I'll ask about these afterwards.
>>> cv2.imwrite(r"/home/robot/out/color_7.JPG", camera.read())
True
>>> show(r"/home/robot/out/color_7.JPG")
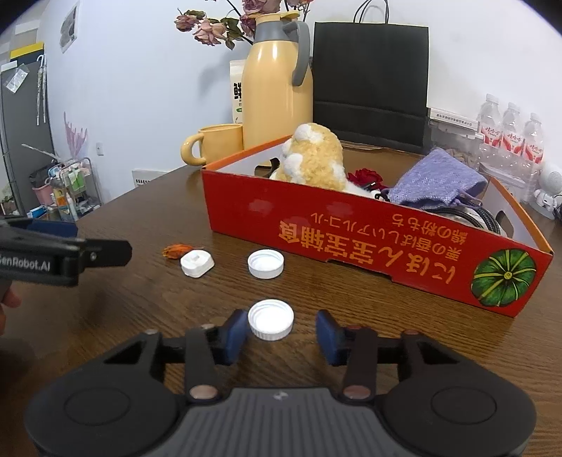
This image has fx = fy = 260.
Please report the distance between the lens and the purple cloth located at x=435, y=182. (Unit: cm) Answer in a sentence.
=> The distance from the camera to the purple cloth located at x=435, y=182 is 19.4 cm.
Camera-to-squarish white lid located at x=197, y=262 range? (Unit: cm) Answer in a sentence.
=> From the lens, the squarish white lid located at x=197, y=262 is about 21.9 cm away.
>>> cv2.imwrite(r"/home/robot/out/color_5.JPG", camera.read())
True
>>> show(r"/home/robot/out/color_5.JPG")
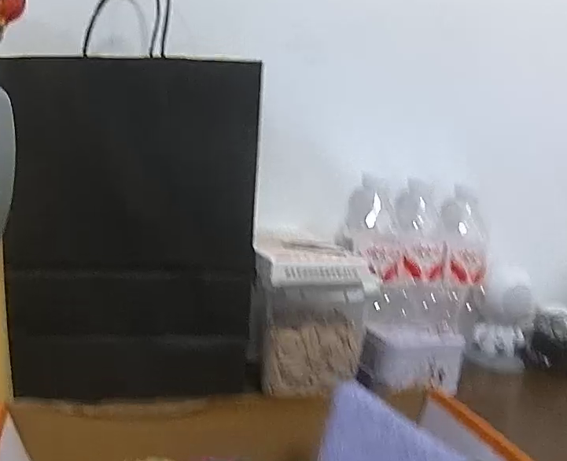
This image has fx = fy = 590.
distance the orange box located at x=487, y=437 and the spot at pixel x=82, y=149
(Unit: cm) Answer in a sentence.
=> The 3D distance between the orange box located at x=487, y=437 and the spot at pixel x=82, y=149 comes to 41.3 cm.
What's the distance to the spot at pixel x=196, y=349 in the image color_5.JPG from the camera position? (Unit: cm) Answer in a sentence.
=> Relative to the camera, the spot at pixel x=196, y=349 in the image color_5.JPG sits at a depth of 55.1 cm.
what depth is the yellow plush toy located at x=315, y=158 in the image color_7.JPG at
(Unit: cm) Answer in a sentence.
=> Measured from the camera, the yellow plush toy located at x=315, y=158 in the image color_7.JPG is 20.6 cm away.
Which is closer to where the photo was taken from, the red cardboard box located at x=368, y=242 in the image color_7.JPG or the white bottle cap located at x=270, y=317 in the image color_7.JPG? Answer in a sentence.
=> Weighing the red cardboard box located at x=368, y=242 in the image color_7.JPG against the white bottle cap located at x=270, y=317 in the image color_7.JPG for camera distance, the nearer is the white bottle cap.
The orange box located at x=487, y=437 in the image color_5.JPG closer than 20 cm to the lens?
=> No
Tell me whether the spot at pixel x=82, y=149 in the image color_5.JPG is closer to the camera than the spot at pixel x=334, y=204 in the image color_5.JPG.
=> Yes
